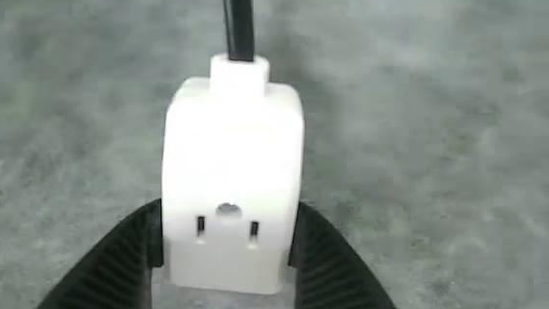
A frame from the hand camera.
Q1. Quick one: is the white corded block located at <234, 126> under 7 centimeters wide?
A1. Yes

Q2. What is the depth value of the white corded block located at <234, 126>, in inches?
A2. Around 3.7 inches.

